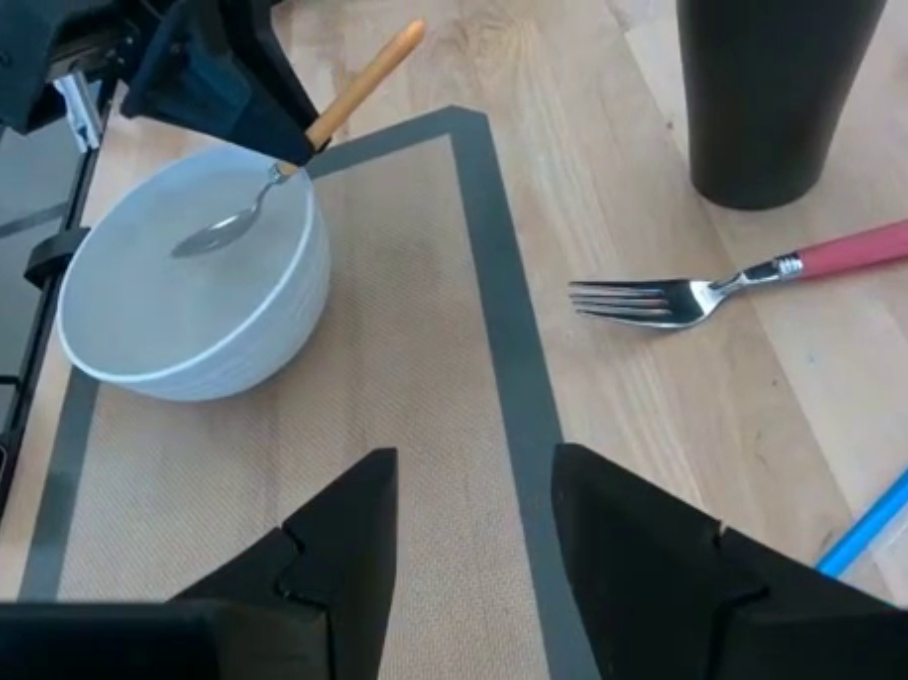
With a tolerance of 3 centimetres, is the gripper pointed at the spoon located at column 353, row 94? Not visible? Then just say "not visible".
nope

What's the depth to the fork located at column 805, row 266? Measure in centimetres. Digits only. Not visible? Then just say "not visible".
27.7

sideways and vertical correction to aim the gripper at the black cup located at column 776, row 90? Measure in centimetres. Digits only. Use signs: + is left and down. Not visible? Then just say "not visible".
[-13.1, -6.7]

